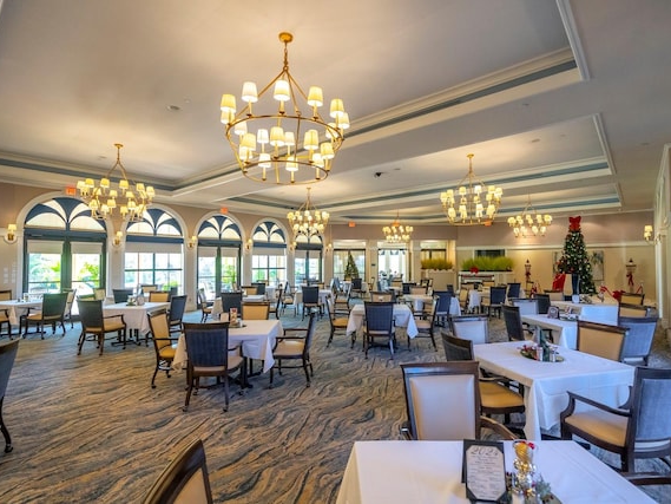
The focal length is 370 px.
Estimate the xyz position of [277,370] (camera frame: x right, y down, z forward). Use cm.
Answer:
(-87, 179, 567)

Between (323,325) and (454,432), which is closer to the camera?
(454,432)

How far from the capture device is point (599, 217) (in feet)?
47.5

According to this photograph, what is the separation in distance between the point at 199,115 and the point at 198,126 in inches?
19.7

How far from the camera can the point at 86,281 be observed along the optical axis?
10.1m

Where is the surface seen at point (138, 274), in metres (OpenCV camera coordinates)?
(-5.84, 0.67, 11.21)

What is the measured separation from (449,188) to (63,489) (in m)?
9.89

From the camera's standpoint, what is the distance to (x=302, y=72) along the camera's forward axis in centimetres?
430

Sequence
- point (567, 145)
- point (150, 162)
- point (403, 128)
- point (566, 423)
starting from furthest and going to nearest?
point (150, 162)
point (567, 145)
point (403, 128)
point (566, 423)

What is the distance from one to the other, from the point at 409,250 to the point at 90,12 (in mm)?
15899

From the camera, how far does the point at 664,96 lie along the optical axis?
404cm

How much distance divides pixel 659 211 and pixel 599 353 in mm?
7392

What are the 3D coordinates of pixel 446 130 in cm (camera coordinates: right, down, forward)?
(154, -169, 516)

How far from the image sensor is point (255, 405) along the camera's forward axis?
14.0ft

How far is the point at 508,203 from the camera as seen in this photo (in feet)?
43.7

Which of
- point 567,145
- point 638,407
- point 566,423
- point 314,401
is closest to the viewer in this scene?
point 638,407

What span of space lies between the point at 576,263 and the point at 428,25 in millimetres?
10441

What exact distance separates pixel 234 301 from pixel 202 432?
513 cm

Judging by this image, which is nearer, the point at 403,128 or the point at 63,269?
the point at 403,128

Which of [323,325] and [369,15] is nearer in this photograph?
[369,15]

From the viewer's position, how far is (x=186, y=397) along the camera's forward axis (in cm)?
417

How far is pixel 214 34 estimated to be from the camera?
3641 millimetres

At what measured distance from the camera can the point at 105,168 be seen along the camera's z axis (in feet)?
28.8
